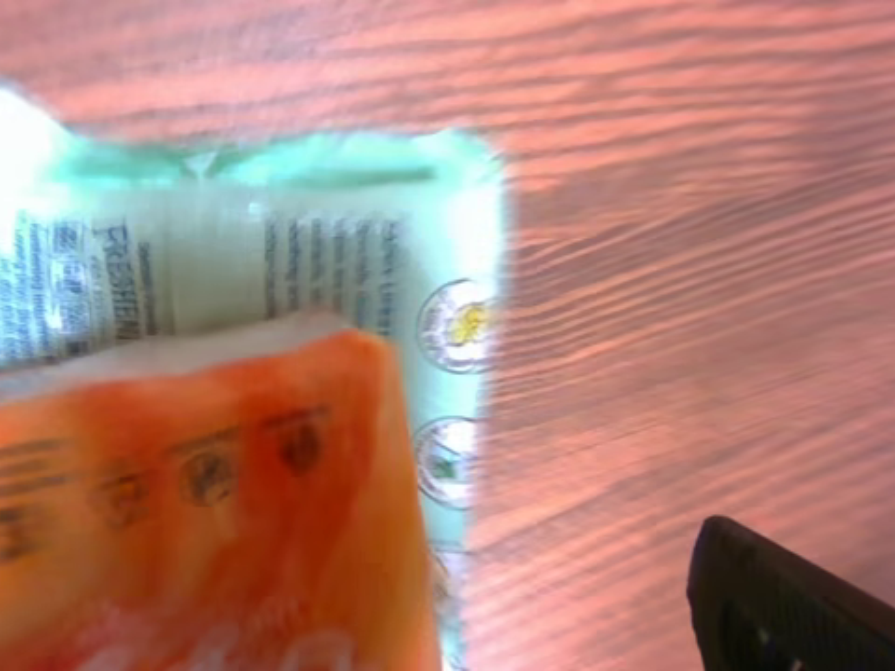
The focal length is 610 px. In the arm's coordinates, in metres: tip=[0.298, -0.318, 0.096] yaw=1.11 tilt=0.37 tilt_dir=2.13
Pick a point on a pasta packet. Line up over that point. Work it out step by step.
Pasta packet: at (123, 243)
Spot straight below the gripper: (294, 401)
Gap right in the picture ≈ -0.049 m
Gap up in the picture ≈ 0.048 m
Picture right, in the arm's axes = (cos(yaw), sin(yaw)) = (cos(1.11), sin(1.11)) = (0.445, 0.896)
Picture up, in the arm's axes = (-sin(yaw), cos(yaw)) = (-0.896, 0.445)
Move = gap right * picture right + gap up * picture up = -0.049 * (0.445, 0.896) + 0.048 * (-0.896, 0.445) = (-0.065, -0.023) m
Goal = tip + move = (0.298, -0.318) + (-0.065, -0.023) = (0.233, -0.341) m
Length of the move = sqrt((-0.065)^2 + (-0.023)^2) = 0.069 m
Lined up before the move (within 0.02 m)? 0.069 >= 0.02, so no
